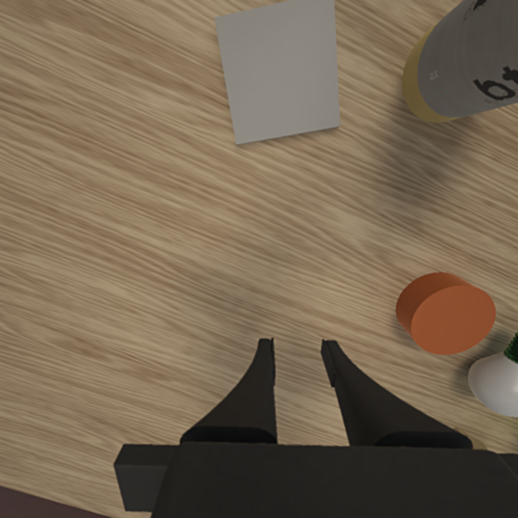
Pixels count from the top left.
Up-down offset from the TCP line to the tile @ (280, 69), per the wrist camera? 0.13 meters up
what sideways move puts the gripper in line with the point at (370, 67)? 0.04 meters right
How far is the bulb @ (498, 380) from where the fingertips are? ~0.15 meters
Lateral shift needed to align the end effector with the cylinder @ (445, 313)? 0.10 meters right
